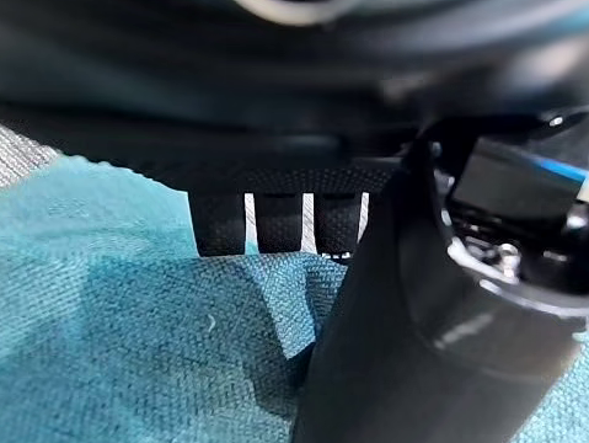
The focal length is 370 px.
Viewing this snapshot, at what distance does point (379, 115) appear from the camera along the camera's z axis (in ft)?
0.219

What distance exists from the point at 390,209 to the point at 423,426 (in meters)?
0.047

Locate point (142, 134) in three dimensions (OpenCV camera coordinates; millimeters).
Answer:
(-29, -17, 75)

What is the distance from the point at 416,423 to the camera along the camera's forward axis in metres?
0.077

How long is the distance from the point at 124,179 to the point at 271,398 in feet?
0.283

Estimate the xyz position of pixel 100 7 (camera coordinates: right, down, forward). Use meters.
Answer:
(-0.026, -0.029, 0.053)

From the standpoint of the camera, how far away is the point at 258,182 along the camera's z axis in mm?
96

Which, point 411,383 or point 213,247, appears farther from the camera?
point 213,247

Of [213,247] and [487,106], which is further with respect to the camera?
[213,247]

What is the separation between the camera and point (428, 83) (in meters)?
0.063

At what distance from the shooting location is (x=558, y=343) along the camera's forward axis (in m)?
0.058

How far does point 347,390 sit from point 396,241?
3.9 cm

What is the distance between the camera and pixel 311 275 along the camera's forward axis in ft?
0.341

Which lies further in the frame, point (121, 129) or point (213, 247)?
point (213, 247)

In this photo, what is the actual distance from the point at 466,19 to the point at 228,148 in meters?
0.043

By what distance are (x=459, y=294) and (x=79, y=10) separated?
0.071m

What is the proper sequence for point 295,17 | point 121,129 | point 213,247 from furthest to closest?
point 213,247, point 121,129, point 295,17

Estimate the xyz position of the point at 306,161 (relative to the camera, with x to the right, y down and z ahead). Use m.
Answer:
(0.003, -0.013, 0.082)

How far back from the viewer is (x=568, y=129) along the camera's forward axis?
6.3cm

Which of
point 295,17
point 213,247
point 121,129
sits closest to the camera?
point 295,17

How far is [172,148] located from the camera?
3.01 inches

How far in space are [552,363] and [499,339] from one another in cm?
1.0

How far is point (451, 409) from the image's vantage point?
0.233 ft
